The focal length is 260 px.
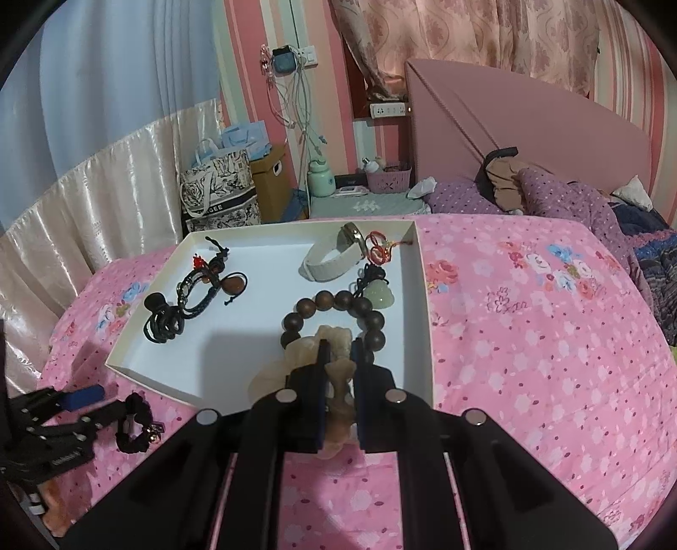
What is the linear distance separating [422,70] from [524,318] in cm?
99.0

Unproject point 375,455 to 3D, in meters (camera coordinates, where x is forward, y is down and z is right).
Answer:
(0.157, 0.130, 0.026)

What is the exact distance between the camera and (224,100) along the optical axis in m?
0.867

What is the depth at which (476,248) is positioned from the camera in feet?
0.924

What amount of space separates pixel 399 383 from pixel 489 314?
4.38 inches

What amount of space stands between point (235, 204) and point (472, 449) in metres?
0.852

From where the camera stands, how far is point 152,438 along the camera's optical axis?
0.538ft

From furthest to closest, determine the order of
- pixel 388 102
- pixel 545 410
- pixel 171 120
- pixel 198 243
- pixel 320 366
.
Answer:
1. pixel 388 102
2. pixel 171 120
3. pixel 198 243
4. pixel 545 410
5. pixel 320 366

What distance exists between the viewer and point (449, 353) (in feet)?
0.677

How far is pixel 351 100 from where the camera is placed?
0.896 meters

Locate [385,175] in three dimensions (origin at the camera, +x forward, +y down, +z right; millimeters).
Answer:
(1007, -423, 191)

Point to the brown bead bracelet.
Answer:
[334, 317]

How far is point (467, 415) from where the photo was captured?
0.064m

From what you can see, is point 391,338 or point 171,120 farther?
point 171,120

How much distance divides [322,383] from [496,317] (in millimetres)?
205

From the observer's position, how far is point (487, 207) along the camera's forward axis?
795 millimetres

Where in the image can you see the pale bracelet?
(336, 372)

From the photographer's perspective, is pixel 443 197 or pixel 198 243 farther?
pixel 443 197

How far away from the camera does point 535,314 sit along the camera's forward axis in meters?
0.204
